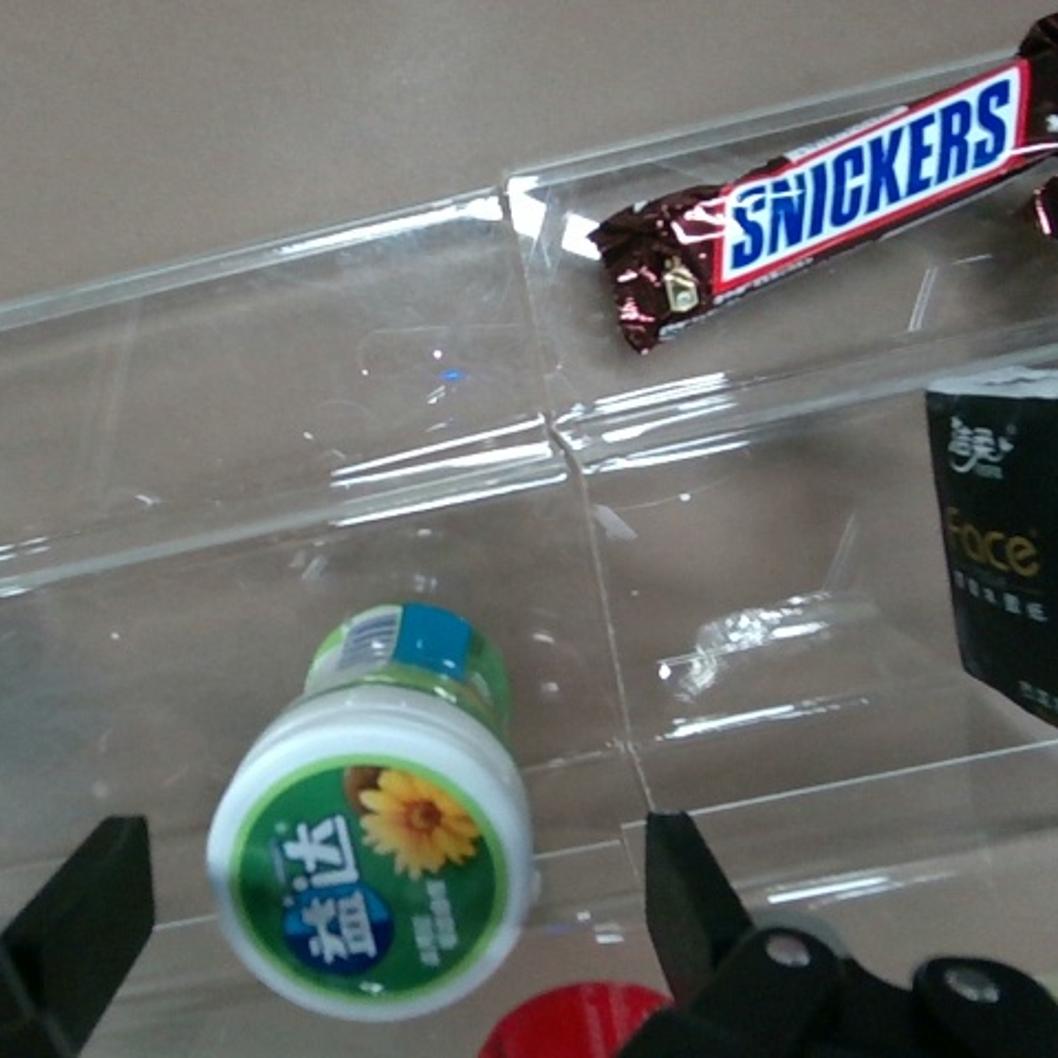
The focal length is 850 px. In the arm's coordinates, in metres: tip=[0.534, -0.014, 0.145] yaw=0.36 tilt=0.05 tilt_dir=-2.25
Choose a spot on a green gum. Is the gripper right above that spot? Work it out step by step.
Green gum: pixel (375, 812)
Going straight down, the gripper lands at: (406, 822)
Gap right in the picture ≈ -0.002 m
Gap up in the picture ≈ 0.011 m
Picture right, in the arm's axes = (cos(yaw), sin(yaw)) = (cos(0.36), sin(0.36)) = (0.936, 0.352)
Picture up, in the arm's axes = (-sin(yaw), cos(yaw)) = (-0.352, 0.936)
Move = gap right × picture right + gap up × picture up = -0.002 × (0.936, 0.352) + 0.011 × (-0.352, 0.936) = (-0.006, 0.010) m
Goal = tip + move = (0.534, -0.014) + (-0.006, 0.010) = (0.528, -0.004) m
Distance to move = √((-0.006)² + 0.010²) = 0.012 m
Lined up (within 0.02 m)? 0.012 < 0.02, so yes
